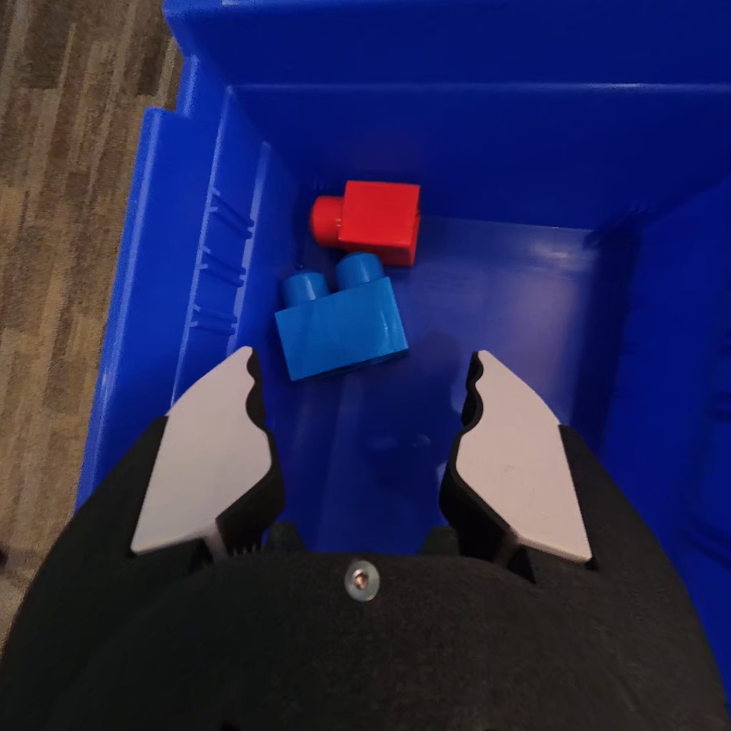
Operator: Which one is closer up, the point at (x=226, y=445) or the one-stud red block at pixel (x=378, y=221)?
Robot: the point at (x=226, y=445)
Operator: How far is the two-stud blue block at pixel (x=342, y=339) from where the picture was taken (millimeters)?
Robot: about 155 mm
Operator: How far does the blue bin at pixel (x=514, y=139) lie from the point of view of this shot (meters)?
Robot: about 0.12 m
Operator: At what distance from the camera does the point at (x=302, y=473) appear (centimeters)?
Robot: about 19 cm
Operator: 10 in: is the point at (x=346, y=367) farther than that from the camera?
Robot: no
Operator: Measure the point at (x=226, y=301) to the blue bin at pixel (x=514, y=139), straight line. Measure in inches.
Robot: about 6 in
